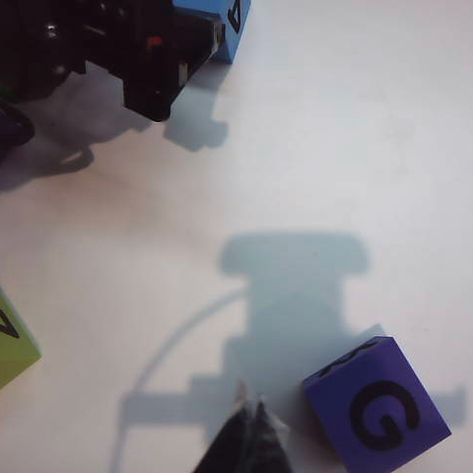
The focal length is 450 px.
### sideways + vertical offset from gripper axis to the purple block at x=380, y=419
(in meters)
right: 0.048 m, then down: 0.101 m

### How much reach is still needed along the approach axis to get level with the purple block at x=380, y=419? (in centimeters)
7.3 cm

